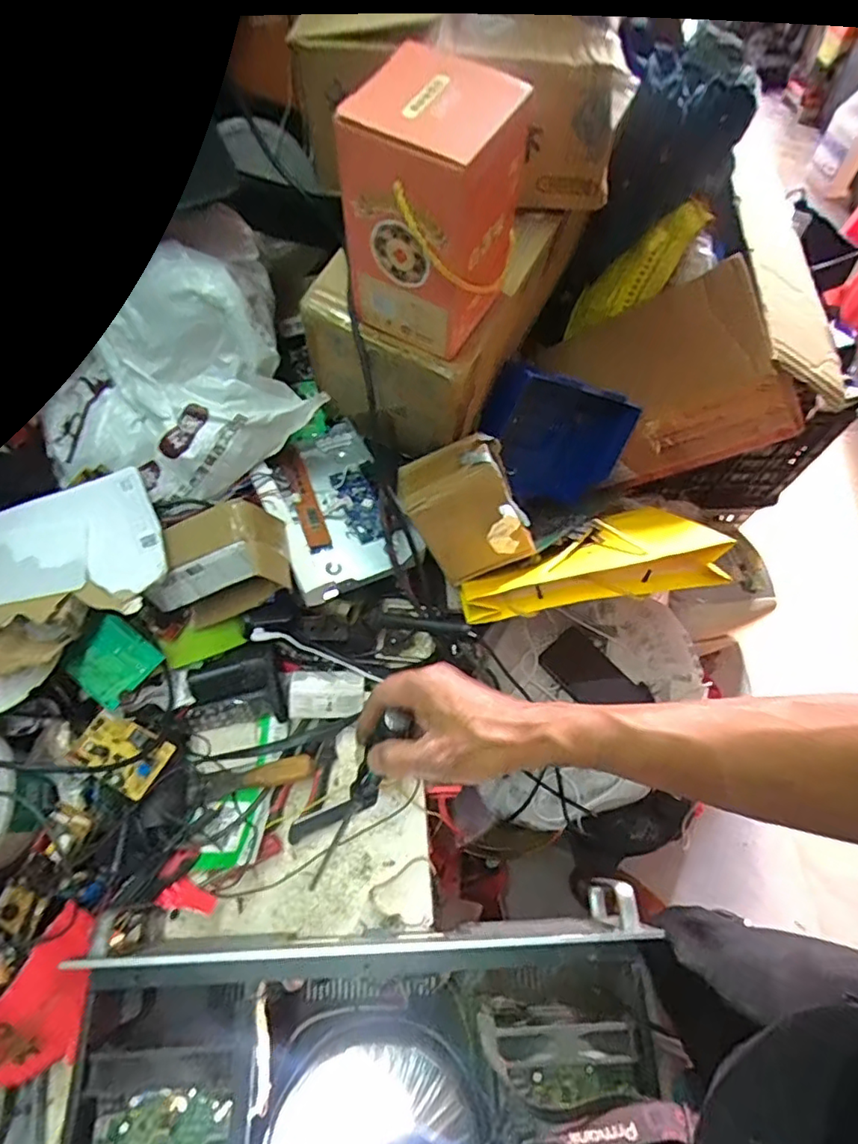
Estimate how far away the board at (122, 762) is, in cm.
57.9
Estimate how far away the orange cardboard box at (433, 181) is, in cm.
49.9
